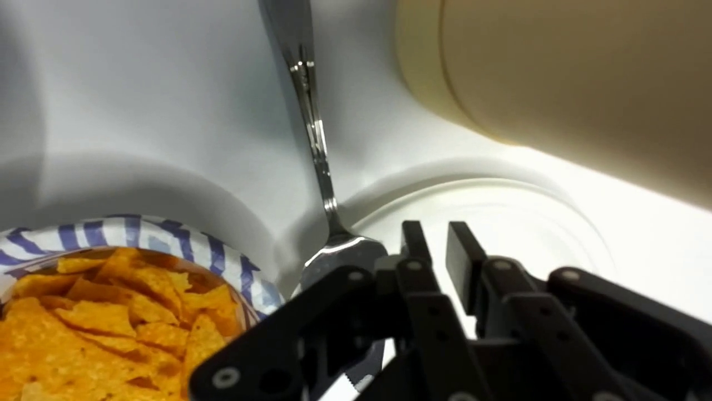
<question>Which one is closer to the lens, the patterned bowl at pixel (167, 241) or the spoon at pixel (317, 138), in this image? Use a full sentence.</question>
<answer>Looking at the patterned bowl at pixel (167, 241) and the spoon at pixel (317, 138), what sits nearer the lens is the patterned bowl.</answer>
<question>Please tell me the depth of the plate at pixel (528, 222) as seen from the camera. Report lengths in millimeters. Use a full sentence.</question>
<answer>Relative to the camera, the plate at pixel (528, 222) sits at a depth of 235 millimeters.</answer>
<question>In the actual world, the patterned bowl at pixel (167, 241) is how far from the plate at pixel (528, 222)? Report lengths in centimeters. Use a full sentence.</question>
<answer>The vector from the patterned bowl at pixel (167, 241) to the plate at pixel (528, 222) has a length of 18.8 centimeters.</answer>
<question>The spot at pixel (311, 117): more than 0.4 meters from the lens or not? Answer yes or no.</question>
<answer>No</answer>
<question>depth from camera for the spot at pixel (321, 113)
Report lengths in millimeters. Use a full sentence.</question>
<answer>Relative to the camera, the spot at pixel (321, 113) sits at a depth of 198 millimeters.</answer>
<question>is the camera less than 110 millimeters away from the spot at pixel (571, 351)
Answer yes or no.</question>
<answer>Yes</answer>
